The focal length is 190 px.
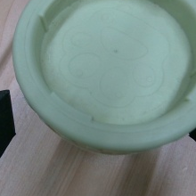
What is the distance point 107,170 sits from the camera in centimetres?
12.6

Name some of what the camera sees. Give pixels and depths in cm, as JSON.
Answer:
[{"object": "green lid", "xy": [119, 65], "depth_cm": 7.9}]

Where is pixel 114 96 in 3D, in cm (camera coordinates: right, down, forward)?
(0.6, -0.1, 7.5)

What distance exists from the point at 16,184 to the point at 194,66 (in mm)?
121

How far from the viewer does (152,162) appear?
0.129 m

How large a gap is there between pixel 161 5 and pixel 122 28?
0.022 m

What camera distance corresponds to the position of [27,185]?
12.0 centimetres

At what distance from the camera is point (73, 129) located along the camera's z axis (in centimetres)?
6.0

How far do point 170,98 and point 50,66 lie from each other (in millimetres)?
48

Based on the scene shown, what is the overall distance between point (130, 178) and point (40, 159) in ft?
0.196

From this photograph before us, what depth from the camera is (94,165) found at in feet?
0.415

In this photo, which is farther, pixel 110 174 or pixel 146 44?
pixel 110 174

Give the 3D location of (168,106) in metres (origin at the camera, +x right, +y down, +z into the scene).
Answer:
(0.026, 0.003, 0.074)

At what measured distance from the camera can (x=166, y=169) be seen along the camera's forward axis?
0.128 metres

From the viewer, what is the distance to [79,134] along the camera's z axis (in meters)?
0.060

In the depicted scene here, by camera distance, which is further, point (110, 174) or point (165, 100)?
point (110, 174)

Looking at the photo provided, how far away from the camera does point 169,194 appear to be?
0.406 feet

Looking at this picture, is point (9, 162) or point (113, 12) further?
point (9, 162)
